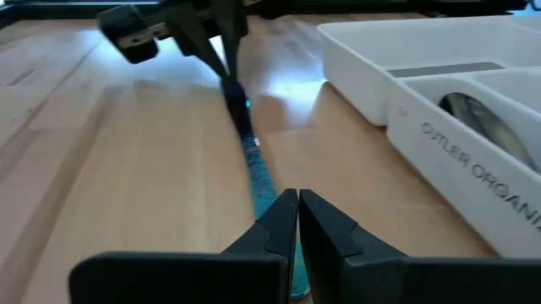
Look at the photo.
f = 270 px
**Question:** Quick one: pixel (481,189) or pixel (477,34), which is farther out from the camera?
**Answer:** Pixel (477,34) sits farther back.

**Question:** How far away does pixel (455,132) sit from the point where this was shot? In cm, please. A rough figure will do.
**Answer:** Estimated at 13 cm.

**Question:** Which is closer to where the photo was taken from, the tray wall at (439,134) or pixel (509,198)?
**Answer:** Pixel (509,198).

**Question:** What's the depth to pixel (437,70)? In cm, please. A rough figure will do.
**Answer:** Close to 29 cm.

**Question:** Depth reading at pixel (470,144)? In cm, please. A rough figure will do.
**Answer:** Depth: 13 cm.

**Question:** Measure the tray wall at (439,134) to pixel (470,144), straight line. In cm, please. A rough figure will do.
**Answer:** Estimated: 2 cm.

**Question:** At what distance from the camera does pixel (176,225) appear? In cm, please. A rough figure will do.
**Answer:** 14 cm.

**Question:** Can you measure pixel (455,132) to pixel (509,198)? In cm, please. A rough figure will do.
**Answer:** I get 4 cm.

